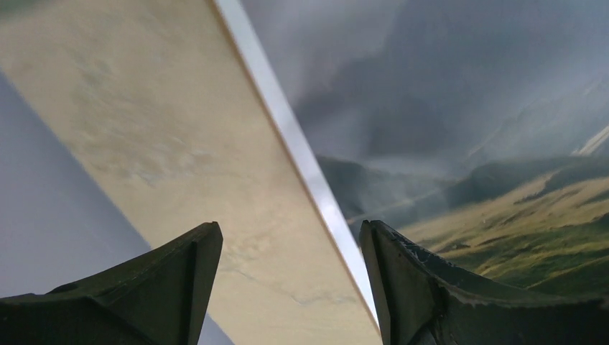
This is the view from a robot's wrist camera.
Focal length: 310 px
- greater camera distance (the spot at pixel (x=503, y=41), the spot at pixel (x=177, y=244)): spot at pixel (x=503, y=41)
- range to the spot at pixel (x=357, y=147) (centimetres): 18.3
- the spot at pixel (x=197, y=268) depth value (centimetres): 11.6
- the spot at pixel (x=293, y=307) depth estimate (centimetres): 26.7
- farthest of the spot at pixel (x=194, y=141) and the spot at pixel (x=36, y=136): spot at pixel (x=36, y=136)
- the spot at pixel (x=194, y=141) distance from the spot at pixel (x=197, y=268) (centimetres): 12.1
